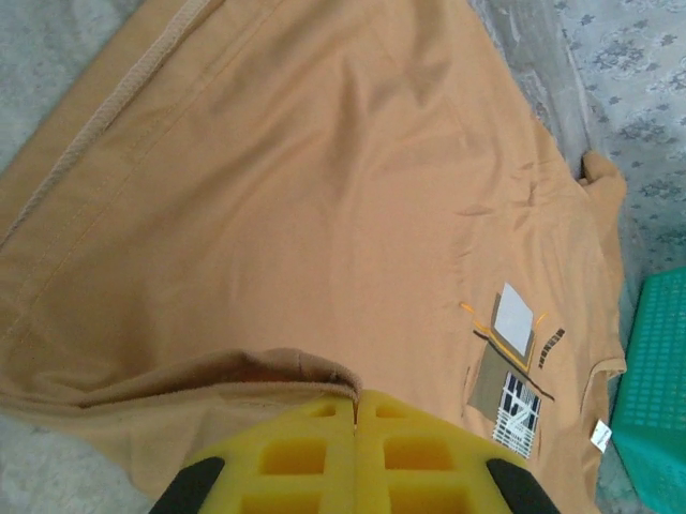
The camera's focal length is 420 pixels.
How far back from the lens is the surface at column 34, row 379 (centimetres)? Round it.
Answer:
~13 cm.
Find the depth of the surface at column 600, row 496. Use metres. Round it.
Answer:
~0.49 m.
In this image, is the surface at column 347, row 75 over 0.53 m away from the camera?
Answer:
No.
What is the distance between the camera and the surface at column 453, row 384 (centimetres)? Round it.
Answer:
~30 cm.
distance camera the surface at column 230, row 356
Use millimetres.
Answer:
~143 mm.
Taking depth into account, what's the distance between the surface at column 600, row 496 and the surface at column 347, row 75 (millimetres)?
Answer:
~548 mm.
